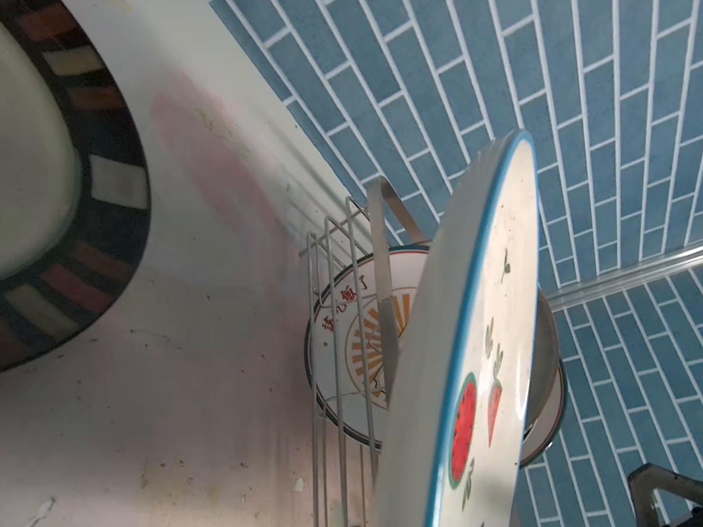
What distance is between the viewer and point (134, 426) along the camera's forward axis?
0.216 metres

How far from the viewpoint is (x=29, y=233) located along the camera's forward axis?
0.670 ft

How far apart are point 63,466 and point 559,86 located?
2.007 feet

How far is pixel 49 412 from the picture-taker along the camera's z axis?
187 mm

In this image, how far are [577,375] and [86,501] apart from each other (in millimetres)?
844

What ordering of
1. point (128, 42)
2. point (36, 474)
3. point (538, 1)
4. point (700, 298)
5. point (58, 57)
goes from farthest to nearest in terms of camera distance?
point (700, 298)
point (538, 1)
point (128, 42)
point (58, 57)
point (36, 474)

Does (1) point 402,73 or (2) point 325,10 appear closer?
(2) point 325,10

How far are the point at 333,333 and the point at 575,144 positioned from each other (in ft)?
1.572

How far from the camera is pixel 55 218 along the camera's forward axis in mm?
214

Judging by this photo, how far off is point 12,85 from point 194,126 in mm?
133

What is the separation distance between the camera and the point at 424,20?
475 millimetres

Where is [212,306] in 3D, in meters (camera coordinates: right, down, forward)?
(-0.099, 0.031, 0.294)

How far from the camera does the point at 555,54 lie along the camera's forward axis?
499 mm

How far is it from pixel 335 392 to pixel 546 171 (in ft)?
1.646

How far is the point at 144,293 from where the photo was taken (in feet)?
0.830

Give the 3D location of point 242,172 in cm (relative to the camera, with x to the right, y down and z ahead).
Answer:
(-9.9, -7.5, 38.6)

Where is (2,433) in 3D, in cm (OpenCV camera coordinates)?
(-14.4, 6.6, 17.0)

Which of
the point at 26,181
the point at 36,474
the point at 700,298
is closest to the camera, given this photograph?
the point at 36,474

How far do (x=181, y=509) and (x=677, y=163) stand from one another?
0.785 metres

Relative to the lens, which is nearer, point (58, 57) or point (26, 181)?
point (26, 181)

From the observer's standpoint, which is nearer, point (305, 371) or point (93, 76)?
point (93, 76)

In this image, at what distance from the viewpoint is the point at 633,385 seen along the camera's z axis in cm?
70.6

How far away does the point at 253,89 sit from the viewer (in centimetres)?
45.9
